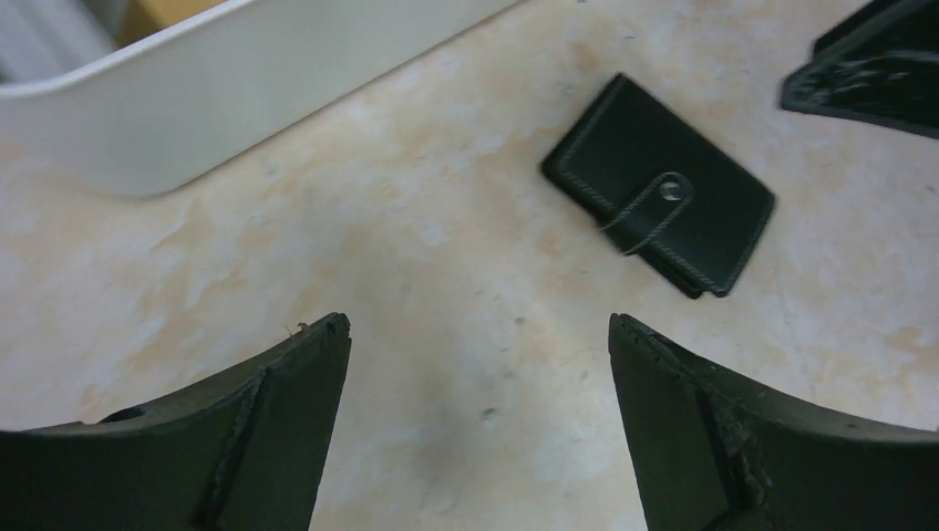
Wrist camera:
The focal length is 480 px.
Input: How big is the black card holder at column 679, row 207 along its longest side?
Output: about 10.6 cm
